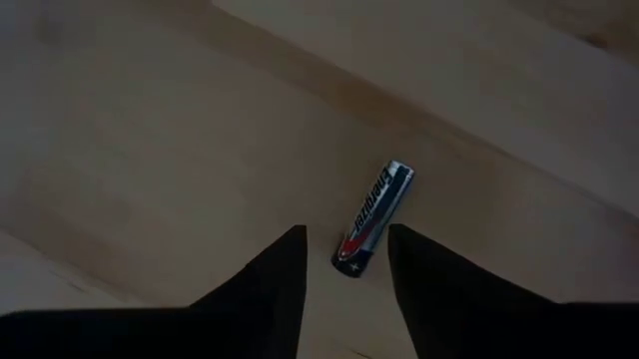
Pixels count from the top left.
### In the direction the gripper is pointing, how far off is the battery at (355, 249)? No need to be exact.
2 centimeters

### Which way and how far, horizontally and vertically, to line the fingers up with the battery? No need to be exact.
0 centimeters right, 2 centimeters down

